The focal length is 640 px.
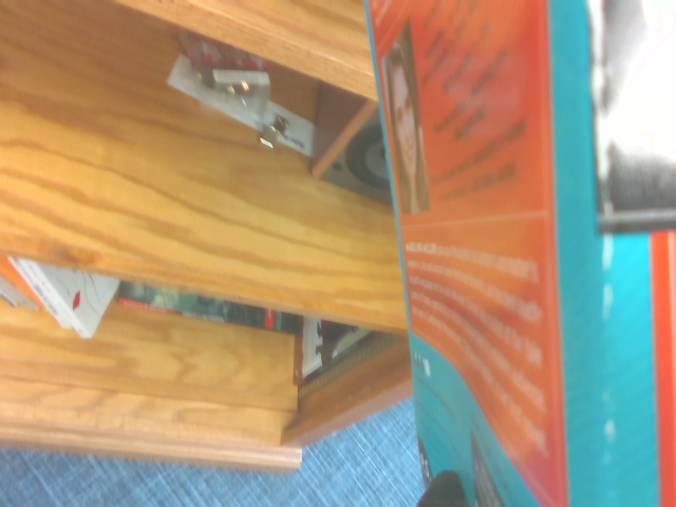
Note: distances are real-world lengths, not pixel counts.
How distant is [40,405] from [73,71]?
1.555 feet

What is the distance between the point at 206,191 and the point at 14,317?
1.346ft

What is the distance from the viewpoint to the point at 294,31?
37.8cm

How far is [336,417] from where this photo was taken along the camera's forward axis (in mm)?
907

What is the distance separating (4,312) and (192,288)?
0.416m

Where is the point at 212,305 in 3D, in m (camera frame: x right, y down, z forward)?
(-0.211, 0.098, 1.067)

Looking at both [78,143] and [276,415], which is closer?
[78,143]

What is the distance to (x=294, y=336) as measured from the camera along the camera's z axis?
111.8cm

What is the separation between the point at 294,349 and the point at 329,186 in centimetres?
41.0

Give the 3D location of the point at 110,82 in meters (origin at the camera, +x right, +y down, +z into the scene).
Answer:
(-0.248, -0.178, 0.699)

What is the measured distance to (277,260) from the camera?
70.8 cm

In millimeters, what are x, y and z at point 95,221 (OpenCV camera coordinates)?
(-236, -25, 623)

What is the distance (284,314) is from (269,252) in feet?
1.429

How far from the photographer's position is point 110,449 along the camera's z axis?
938 mm

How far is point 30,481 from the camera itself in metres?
0.897

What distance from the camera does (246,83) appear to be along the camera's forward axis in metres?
0.770

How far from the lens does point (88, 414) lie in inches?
36.10

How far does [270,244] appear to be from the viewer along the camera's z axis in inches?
28.05

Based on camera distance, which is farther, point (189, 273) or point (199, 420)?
point (199, 420)

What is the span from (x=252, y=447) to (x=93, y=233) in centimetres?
52.5

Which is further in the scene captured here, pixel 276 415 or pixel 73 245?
pixel 276 415
